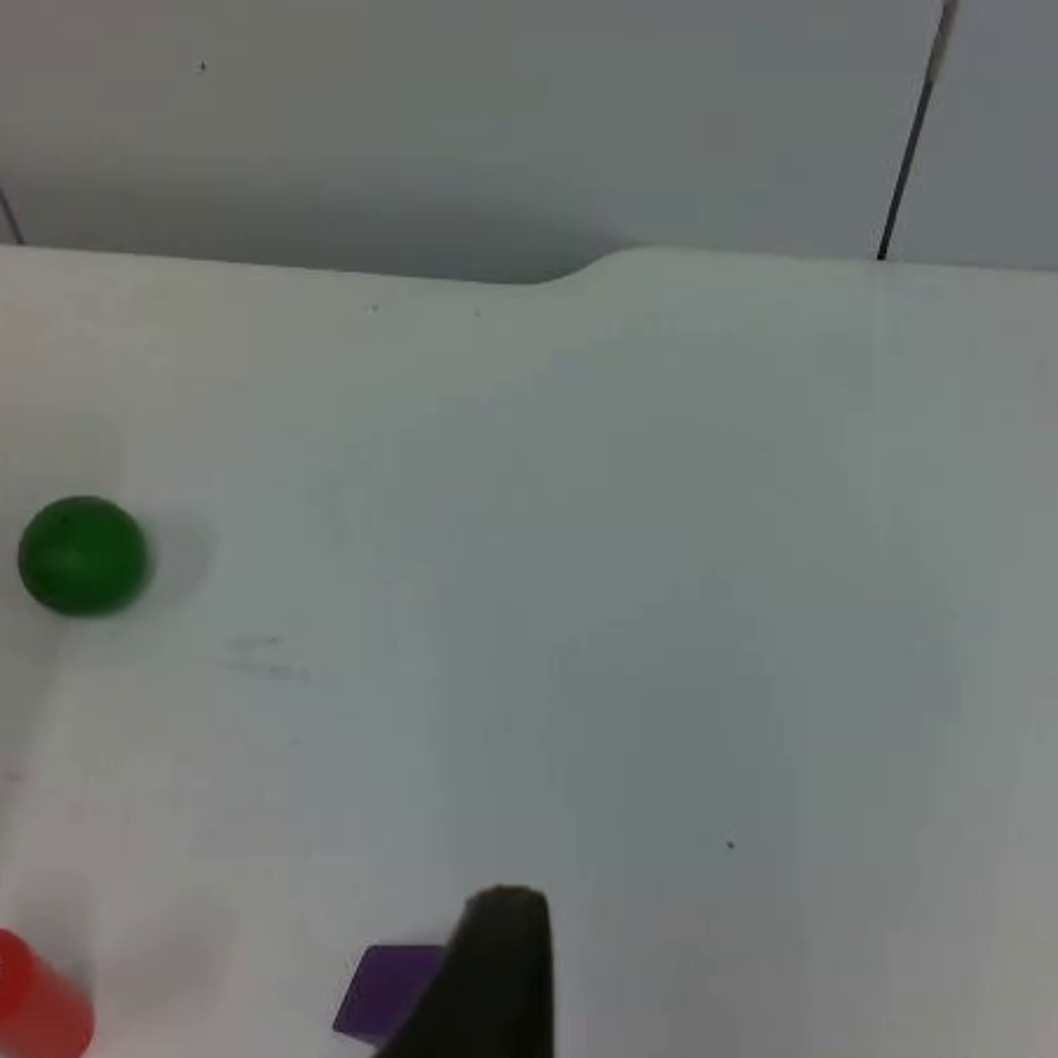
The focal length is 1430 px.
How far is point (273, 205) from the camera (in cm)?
65.0
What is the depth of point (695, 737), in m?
0.520
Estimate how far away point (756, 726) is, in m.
0.523
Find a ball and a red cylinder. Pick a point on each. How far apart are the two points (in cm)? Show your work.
Ball: at (80, 557), depth ≈ 51.4 cm
Red cylinder: at (8, 1000), depth ≈ 40.5 cm
Difference across the image ≈ 13.0 cm
Depth difference = 51.4 - 40.5 = 10.9 cm
Straight-line distance = √(difference across the image² + depth difference²) = √(13.0² + 10.9²) = 17.0 cm
